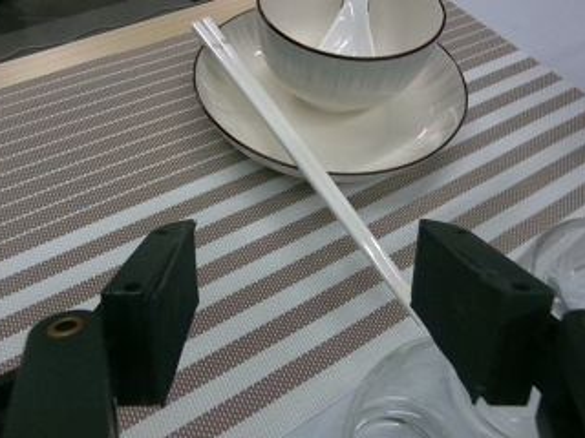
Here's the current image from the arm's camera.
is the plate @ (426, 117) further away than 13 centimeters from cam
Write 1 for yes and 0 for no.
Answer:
1
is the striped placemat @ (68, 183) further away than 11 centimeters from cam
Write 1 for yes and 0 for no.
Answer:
1
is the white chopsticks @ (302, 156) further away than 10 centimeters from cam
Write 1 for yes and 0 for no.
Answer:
1
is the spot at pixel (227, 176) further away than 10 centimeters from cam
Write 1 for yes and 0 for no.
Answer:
1
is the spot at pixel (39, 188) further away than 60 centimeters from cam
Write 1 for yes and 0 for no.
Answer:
0
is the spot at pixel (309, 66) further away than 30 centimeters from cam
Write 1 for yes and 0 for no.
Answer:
0
